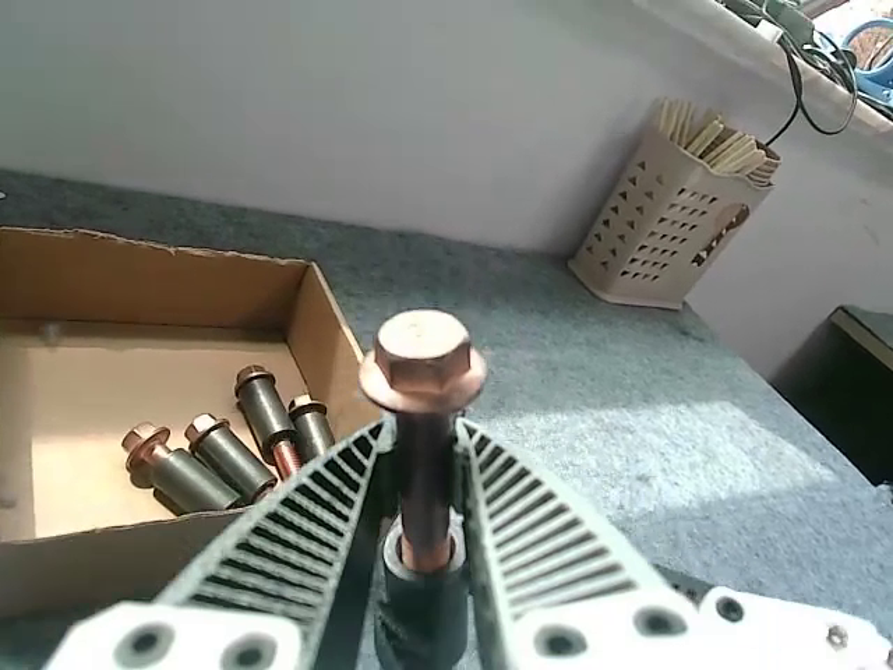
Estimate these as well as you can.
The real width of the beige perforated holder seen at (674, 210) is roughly 121 millimetres.
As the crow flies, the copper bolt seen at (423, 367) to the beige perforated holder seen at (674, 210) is 490 millimetres.
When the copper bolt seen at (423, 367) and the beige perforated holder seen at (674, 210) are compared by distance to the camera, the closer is the copper bolt.
